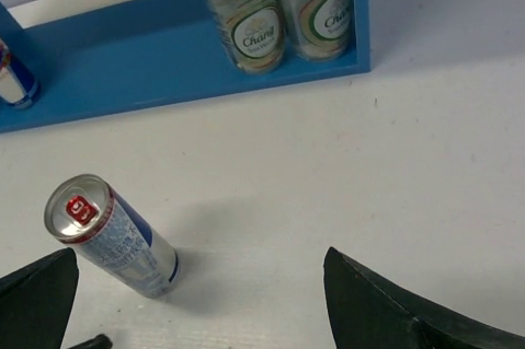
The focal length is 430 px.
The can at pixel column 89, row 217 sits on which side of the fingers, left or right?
The answer is left.
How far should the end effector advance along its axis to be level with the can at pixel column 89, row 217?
About 10.0 centimeters, forward only.
